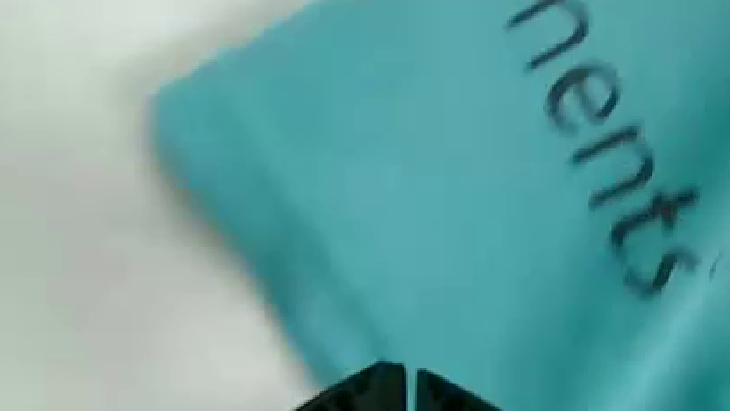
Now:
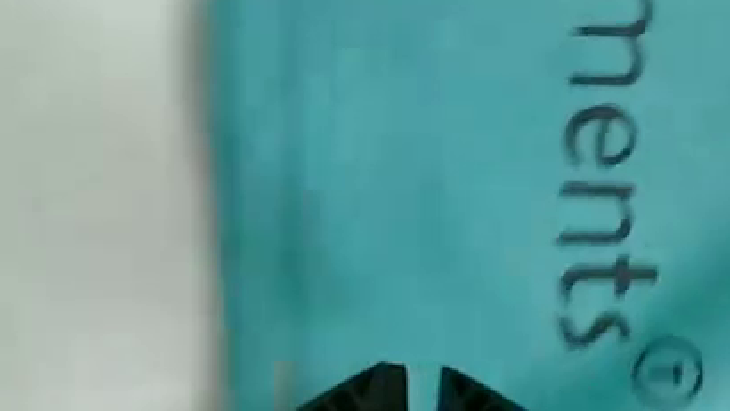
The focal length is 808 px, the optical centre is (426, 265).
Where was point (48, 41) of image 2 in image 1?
out of view
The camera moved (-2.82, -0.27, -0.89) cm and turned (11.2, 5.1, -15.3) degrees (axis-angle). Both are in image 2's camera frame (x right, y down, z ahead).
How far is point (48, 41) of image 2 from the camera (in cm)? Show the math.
In image 1: out of view, so can't triangulate
Estimated depth ≈ 13.9 cm
